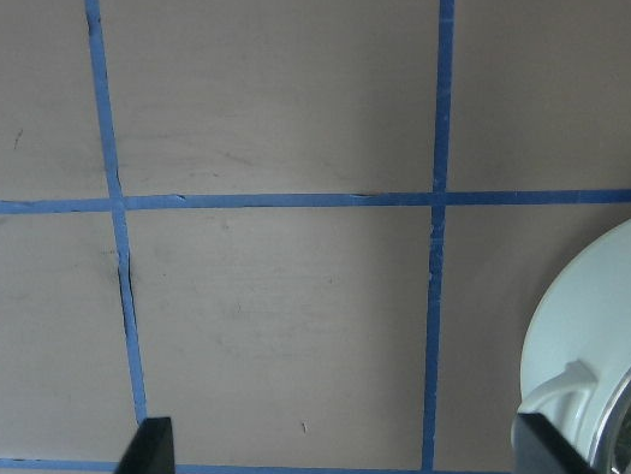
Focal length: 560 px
Prompt: Distance between the surface at (446, 381) and the surface at (180, 223) please
In mm, please. Leave out the unit.
Response: 242

Prompt: How far would I have to move to get from the surface at (172, 75) to the surface at (457, 54) in a straight line in mm? Leave out the unit.
Response: 196

Prompt: How far does the surface at (143, 237) lie from the point of view of this shot in mm? Leave out the unit.
Response: 421

Prompt: So how far away from us is the surface at (172, 75) in this picture in mm? Leave out the unit.
Response: 384

Prompt: I'd like the distance from the camera to the surface at (446, 381). In mm, please. Leave out the unit.
Response: 446

Prompt: What is the depth value of the surface at (226, 267) in mm? Leave out the unit.
Response: 426

Prompt: what is distance between the surface at (335, 253) and the surface at (226, 267)
In mm, please. Leave out the unit.
Response: 85

